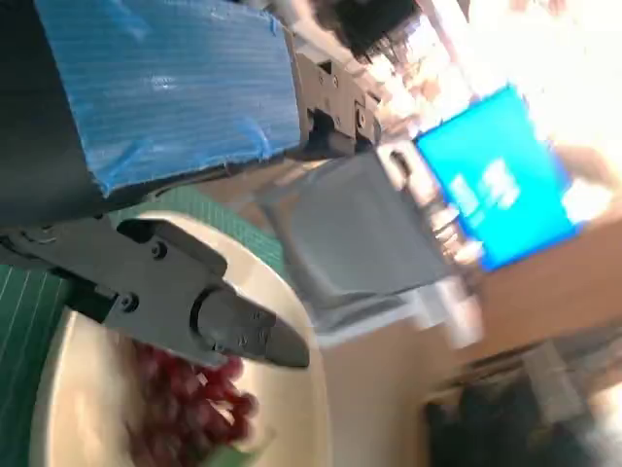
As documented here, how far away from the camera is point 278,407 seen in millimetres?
349

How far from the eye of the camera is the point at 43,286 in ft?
0.809

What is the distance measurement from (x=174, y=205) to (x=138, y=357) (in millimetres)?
173

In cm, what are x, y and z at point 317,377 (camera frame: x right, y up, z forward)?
(0.7, -13.7, 36.9)

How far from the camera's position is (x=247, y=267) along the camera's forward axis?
35.7cm

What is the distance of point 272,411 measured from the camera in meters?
0.345

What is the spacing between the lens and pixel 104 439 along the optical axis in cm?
22.2

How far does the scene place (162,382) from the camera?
0.257 m

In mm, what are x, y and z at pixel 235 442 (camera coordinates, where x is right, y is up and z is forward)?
(-53, -147, 270)

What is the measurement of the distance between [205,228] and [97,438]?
0.162 metres

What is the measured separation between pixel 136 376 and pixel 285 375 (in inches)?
5.91

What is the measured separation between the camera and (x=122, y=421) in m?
0.237

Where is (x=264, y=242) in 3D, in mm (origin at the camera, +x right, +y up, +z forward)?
(-62, -9, 525)

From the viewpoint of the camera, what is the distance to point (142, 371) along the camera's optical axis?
25.8cm

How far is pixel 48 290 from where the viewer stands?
0.248m
